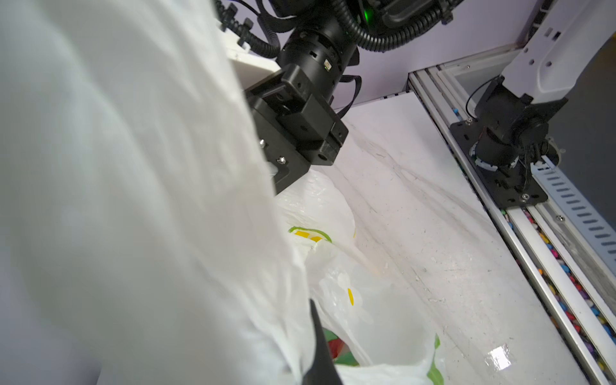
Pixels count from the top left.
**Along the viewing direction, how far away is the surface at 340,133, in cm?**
15.9

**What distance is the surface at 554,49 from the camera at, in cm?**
24.7

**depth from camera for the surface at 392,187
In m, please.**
0.439

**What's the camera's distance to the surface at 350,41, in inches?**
6.9

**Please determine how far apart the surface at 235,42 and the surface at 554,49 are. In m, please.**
0.354

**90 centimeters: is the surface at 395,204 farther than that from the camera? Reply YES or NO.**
NO

